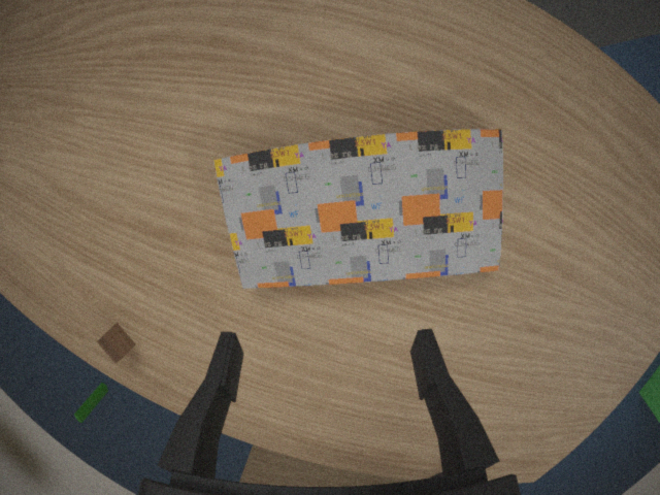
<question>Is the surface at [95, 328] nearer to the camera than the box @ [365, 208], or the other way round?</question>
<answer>The box @ [365, 208] is closest.</answer>
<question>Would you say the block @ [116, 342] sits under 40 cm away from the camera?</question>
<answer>Yes</answer>
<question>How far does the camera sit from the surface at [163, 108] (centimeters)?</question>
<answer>Estimated at 20 cm.</answer>
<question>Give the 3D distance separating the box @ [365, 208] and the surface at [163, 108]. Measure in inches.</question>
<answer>It's about 7 in.</answer>
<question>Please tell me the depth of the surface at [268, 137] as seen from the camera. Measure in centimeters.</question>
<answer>About 21 cm from the camera.</answer>
